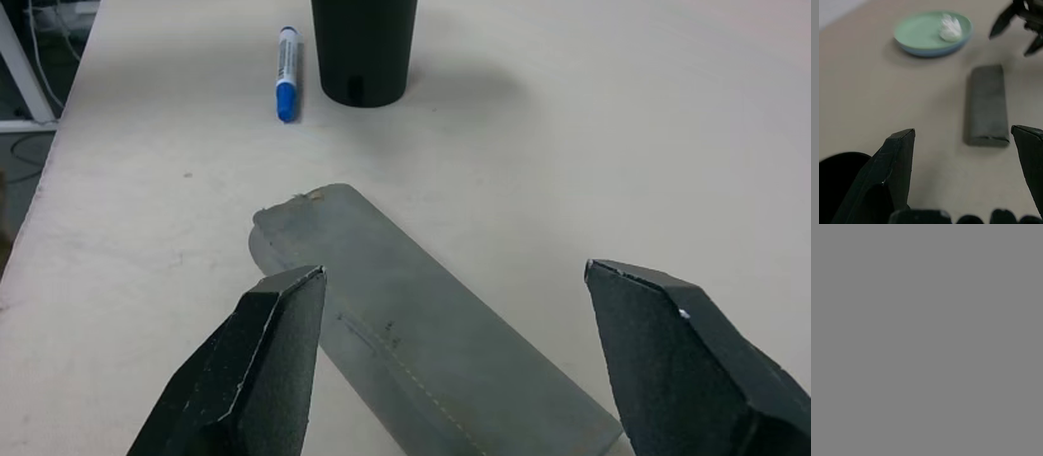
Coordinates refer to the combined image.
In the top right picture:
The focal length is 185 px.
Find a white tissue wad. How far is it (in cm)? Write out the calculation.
Pixel: (949, 28)
Endpoints: (940, 26), (961, 29)
Size in the image = √((961 − 940)² + (29 − 26)²) = 21 px
Actual size ≈ 5.0 cm
Distance = focal length × actual size ÷ size in the image = 185 × 5.0 ÷ 21 = 44.0 cm
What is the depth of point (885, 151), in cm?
7.1
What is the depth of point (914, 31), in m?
0.47
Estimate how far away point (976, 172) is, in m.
0.24
